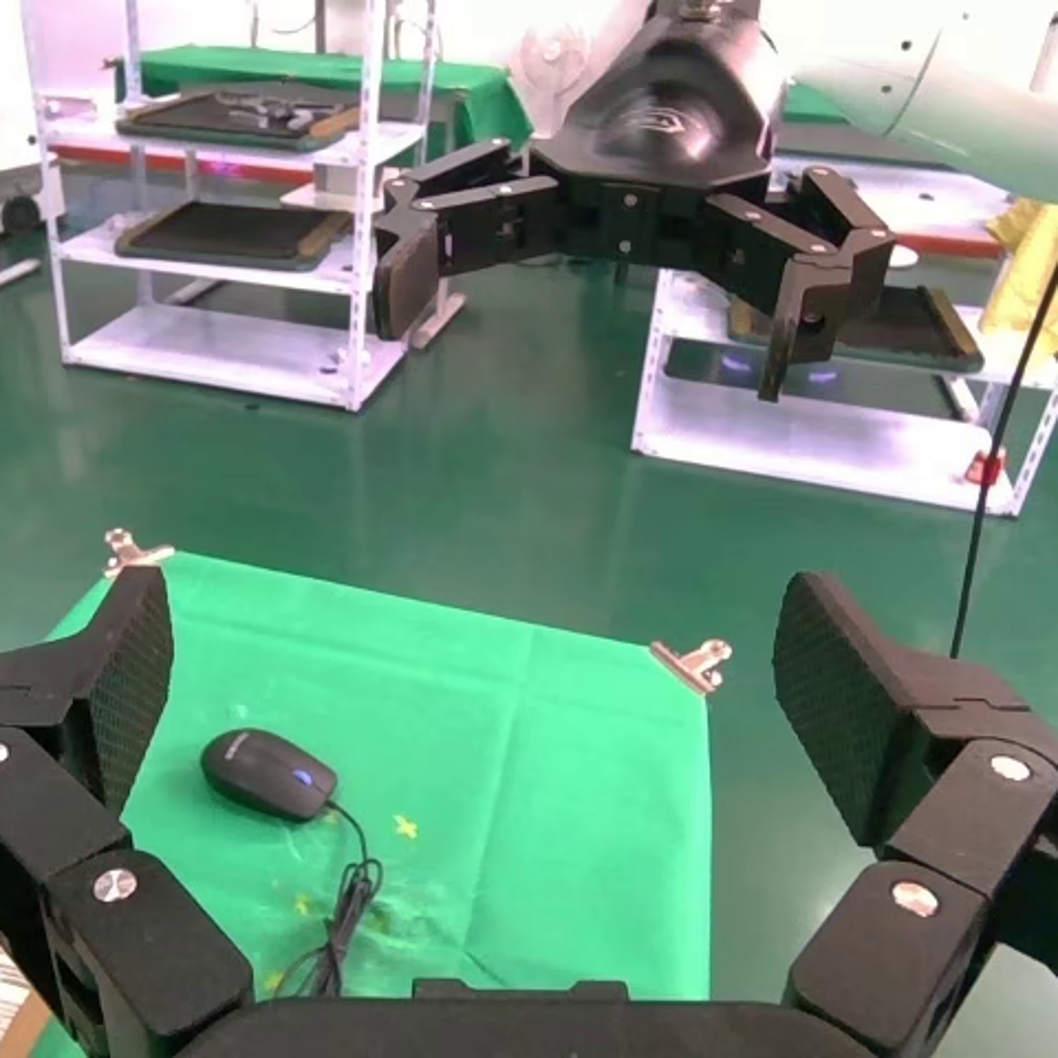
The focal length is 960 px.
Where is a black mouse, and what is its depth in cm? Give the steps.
Position in the image: (258, 770)
Endpoints: (210, 745), (324, 802)
Size in the image = √((324 - 210)² + (802 - 745)²) = 127 px
Actual size ≈ 9.6 cm
Distance = focal length × actual size / size in the image = 960 × 9.6 / 127 = 72.6 cm
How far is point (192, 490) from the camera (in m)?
2.231
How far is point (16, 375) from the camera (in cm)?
268.2
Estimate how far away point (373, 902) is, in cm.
64.4
